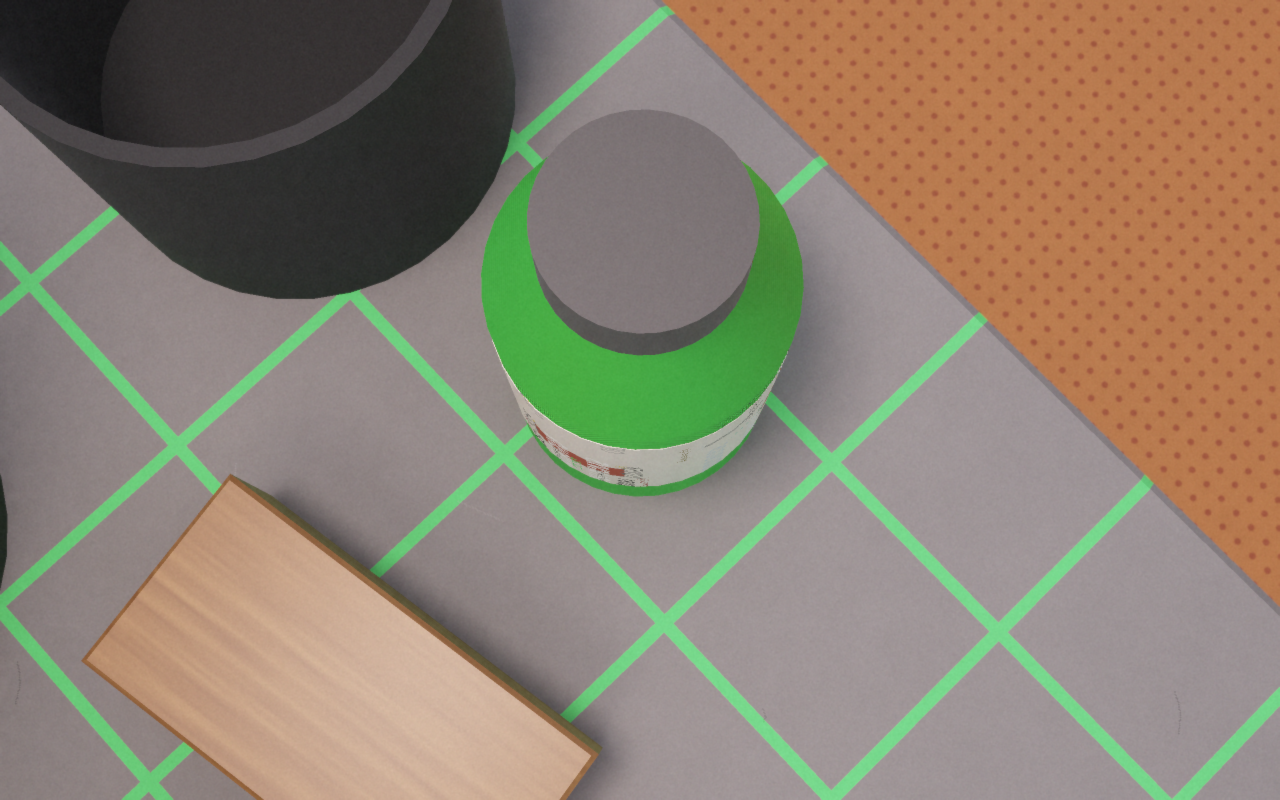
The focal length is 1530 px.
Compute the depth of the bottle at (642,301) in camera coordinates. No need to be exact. approximately 19 centimeters
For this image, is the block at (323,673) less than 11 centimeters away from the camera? no
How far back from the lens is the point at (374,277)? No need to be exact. approximately 29 centimeters
